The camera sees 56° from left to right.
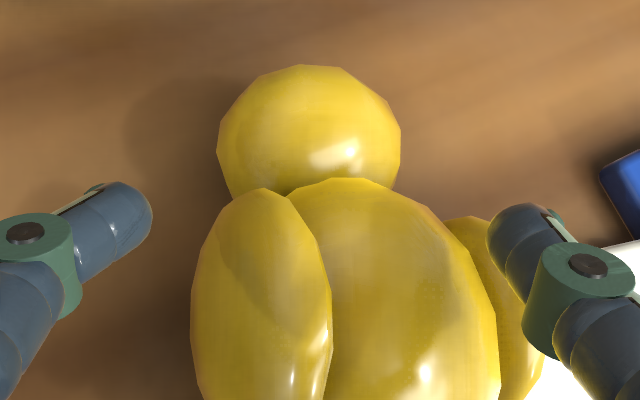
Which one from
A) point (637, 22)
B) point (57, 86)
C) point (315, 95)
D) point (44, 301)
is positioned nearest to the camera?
point (44, 301)

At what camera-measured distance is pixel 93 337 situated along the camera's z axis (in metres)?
0.12

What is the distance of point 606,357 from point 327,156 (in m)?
0.06

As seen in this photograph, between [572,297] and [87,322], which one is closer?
[572,297]

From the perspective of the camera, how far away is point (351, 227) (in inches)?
3.83

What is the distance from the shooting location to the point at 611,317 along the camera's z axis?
0.224 feet

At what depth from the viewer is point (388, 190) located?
0.356 ft

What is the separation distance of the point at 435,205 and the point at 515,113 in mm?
38

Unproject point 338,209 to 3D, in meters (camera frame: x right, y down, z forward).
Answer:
(0.003, 0.002, 0.100)

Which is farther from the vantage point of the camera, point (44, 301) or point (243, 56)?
point (243, 56)

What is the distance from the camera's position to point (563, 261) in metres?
0.08

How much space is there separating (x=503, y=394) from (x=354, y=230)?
0.04m

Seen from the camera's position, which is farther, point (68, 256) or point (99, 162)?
point (99, 162)

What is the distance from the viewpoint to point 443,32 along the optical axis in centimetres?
16.9

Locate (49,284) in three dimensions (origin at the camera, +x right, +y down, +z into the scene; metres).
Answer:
(-0.032, 0.010, 0.072)

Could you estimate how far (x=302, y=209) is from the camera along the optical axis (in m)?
0.10

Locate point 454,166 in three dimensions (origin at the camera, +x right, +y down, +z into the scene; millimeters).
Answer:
(35, -9, 156)

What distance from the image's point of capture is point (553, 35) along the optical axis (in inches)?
7.03

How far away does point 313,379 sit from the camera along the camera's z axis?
79mm

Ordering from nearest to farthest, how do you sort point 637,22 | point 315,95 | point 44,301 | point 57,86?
point 44,301 → point 315,95 → point 57,86 → point 637,22

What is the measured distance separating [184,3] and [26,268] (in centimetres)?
9.9

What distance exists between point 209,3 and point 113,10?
2.3 cm
